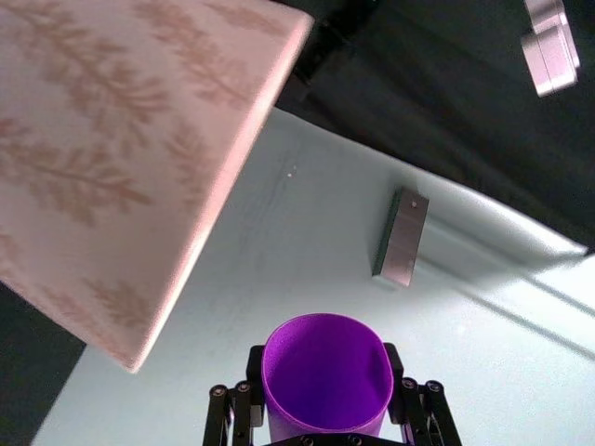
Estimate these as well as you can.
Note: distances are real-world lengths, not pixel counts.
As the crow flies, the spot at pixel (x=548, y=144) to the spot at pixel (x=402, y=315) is 21 in.
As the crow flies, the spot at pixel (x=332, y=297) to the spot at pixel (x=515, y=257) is 24 in.
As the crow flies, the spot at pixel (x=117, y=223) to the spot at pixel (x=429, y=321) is 38 in.
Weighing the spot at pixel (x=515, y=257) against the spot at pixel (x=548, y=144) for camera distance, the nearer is the spot at pixel (x=548, y=144).
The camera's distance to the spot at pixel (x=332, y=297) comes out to 34 in.
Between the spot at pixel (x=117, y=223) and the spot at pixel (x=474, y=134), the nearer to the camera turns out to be the spot at pixel (x=117, y=223).
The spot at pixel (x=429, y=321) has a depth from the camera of 37 in.
